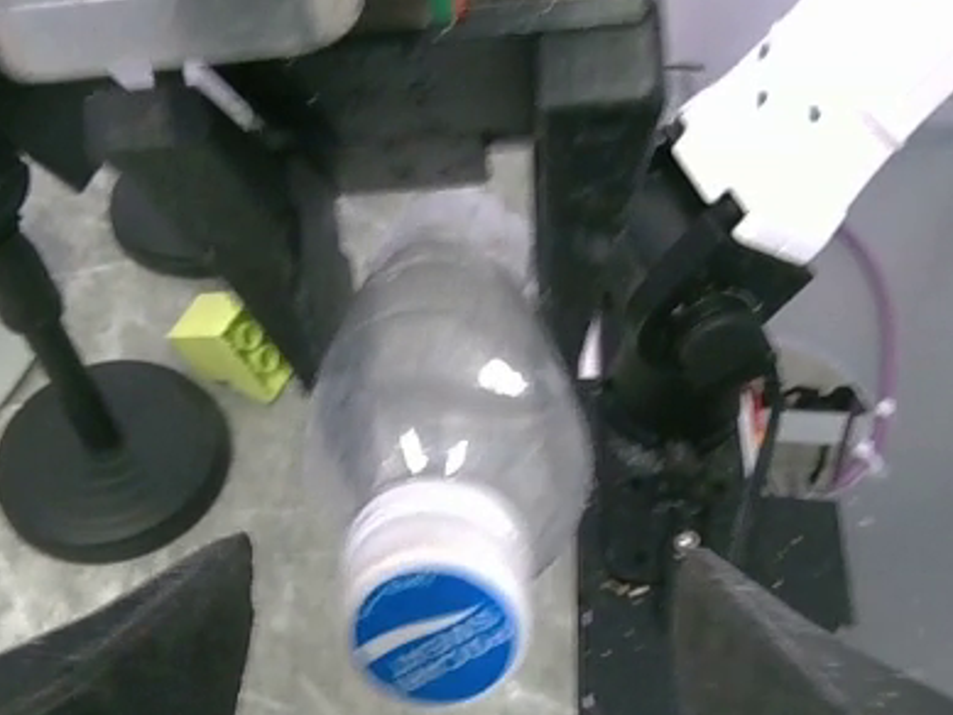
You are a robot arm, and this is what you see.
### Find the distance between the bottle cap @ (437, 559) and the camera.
about 13.5 cm

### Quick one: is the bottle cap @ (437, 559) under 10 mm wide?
nope

